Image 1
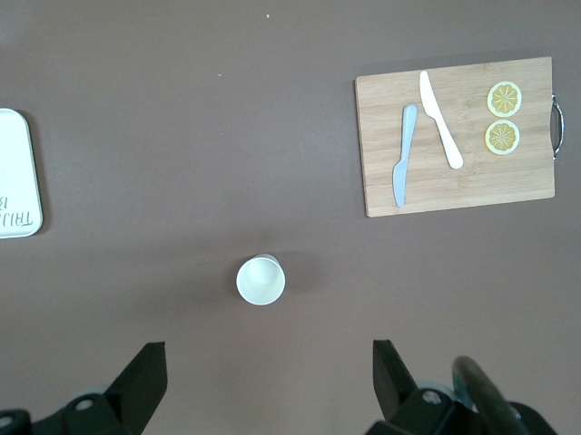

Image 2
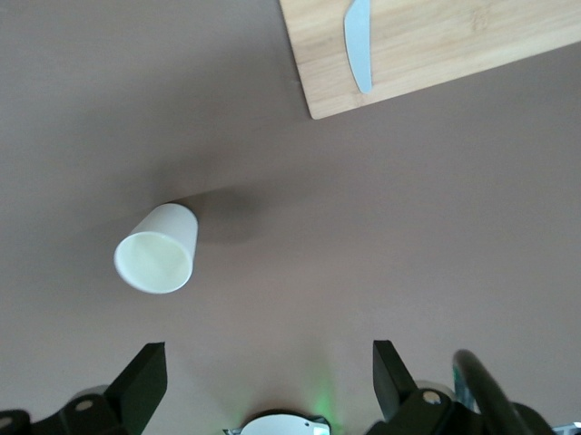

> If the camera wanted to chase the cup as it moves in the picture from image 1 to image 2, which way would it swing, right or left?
Left.
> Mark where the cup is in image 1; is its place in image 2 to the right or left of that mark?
Left.
